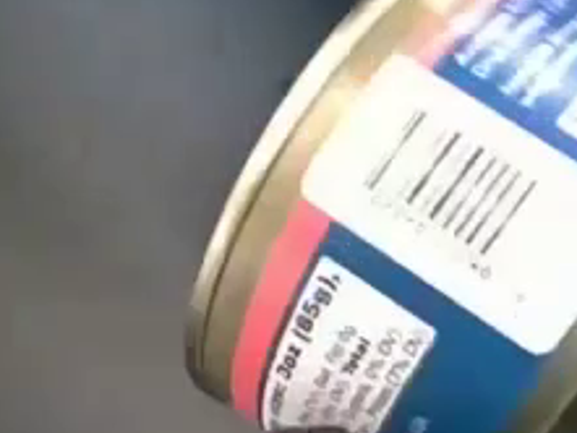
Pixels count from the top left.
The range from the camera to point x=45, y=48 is 23 cm.
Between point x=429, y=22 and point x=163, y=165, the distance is 11 cm.
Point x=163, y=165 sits 21 cm from the camera.
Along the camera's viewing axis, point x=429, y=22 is 10 cm out.
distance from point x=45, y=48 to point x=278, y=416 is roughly 16 cm
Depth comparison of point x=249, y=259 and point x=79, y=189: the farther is point x=79, y=189.
